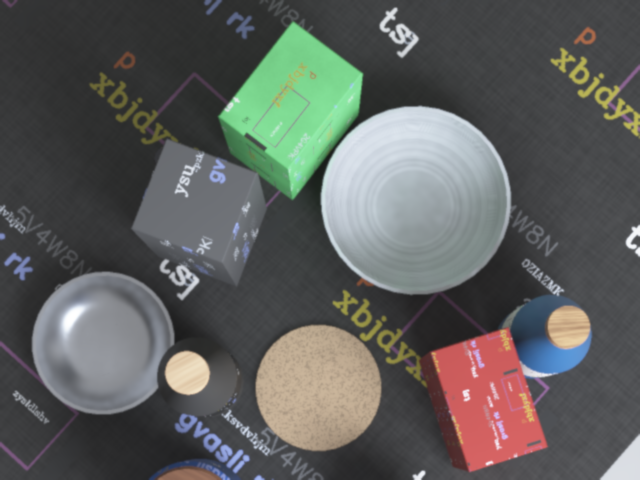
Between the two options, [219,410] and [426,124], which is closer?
[219,410]

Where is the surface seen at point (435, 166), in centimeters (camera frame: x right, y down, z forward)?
(9.8, -6.2, 149.3)

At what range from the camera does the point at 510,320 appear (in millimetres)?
1388

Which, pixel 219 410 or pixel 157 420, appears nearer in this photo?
pixel 219 410

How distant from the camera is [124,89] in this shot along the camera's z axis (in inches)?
59.29

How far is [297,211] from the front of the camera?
1.495 metres

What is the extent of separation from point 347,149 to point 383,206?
0.204 feet

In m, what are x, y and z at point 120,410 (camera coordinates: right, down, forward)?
(-0.164, 0.140, 1.449)

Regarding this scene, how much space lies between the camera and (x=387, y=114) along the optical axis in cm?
145.4

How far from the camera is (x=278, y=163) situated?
132.8cm

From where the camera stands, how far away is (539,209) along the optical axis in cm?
149.4

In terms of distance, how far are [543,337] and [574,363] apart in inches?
2.46

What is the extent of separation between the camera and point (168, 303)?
148.6 centimetres

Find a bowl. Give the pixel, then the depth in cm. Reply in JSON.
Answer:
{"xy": [101, 342], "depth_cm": 147.9}

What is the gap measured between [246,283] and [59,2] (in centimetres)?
29.1

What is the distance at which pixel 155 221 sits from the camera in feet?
4.196

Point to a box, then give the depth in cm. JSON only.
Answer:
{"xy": [292, 110], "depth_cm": 132.3}

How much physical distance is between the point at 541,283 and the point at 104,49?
1.387ft
